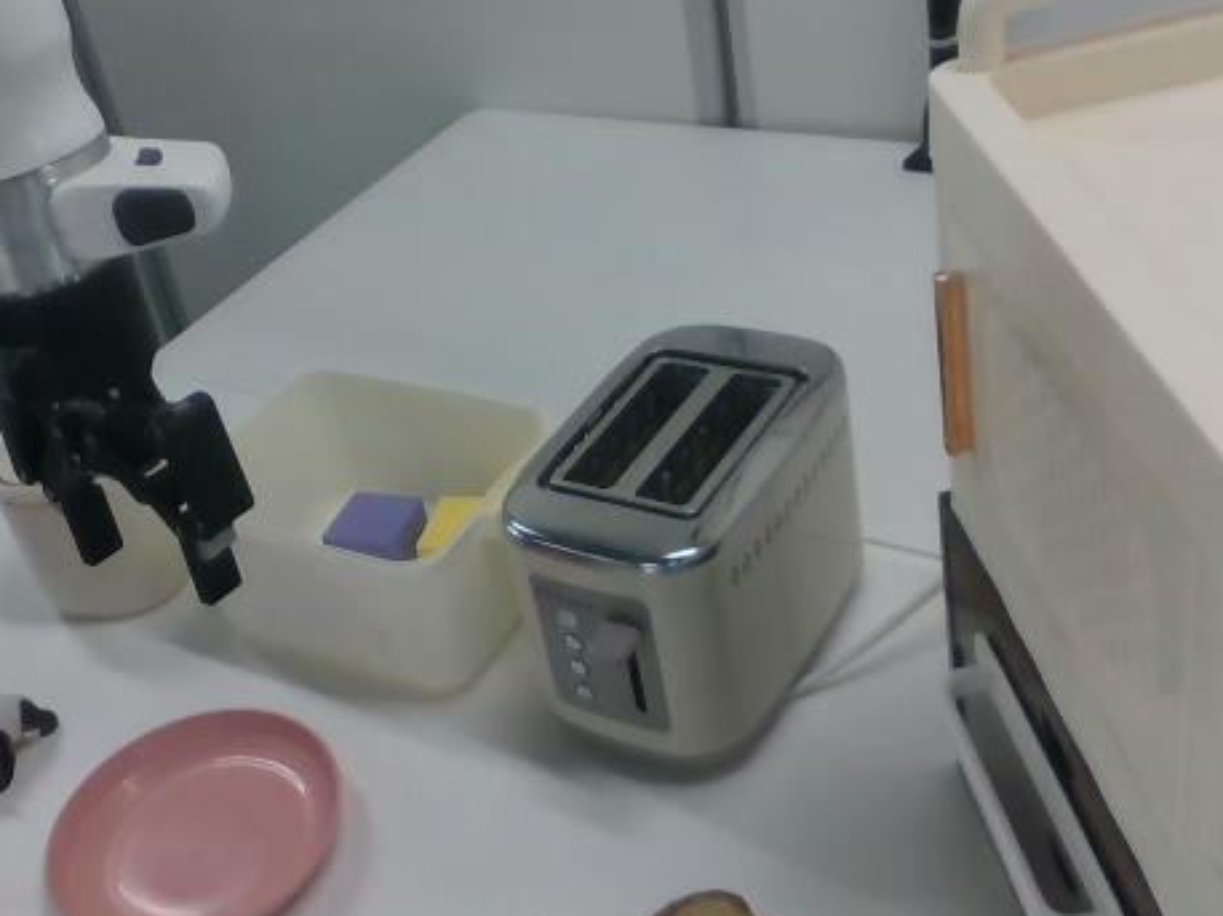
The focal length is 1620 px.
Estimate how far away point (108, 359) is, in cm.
69.7
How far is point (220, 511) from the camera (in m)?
0.710
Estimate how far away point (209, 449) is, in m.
0.703
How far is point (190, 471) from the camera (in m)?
0.695
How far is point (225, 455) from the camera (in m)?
0.708
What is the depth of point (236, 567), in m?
0.742
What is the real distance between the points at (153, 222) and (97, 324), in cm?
5.3
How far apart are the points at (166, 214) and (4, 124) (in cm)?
7.4
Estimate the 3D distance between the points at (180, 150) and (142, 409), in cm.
11.4
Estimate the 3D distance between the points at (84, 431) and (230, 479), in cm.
7.0
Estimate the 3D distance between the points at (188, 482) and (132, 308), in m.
0.079
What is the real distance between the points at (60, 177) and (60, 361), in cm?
8.1
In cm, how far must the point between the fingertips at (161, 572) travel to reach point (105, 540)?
4.4
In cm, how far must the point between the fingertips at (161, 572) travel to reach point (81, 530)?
4.9
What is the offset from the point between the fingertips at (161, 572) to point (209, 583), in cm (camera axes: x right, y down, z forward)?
2.9, 0.1, -4.2
